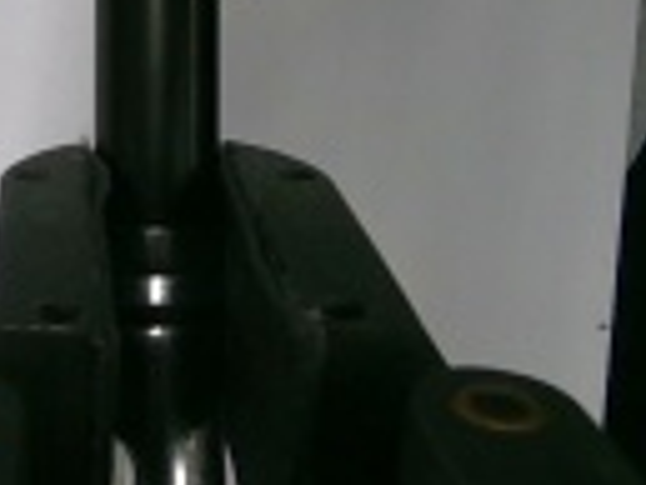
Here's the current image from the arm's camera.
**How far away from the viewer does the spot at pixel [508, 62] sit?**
9.0 in

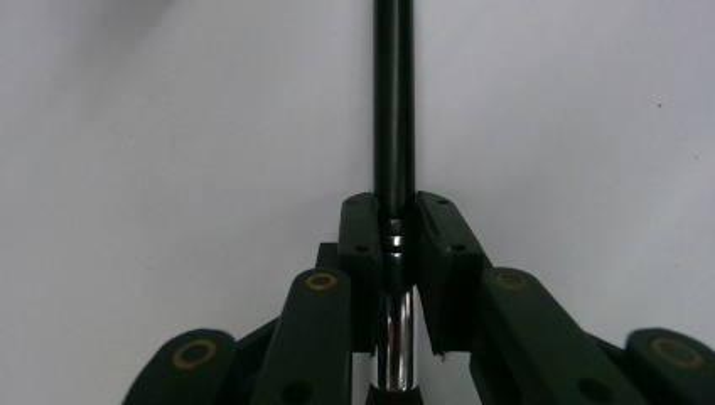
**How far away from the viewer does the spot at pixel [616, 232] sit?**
4.3 in

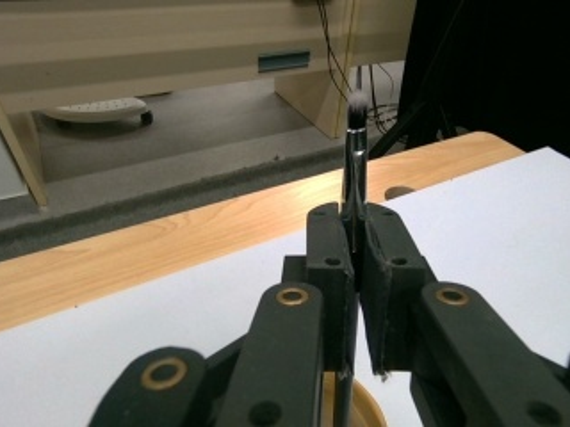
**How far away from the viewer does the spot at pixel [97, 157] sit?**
61.2 in

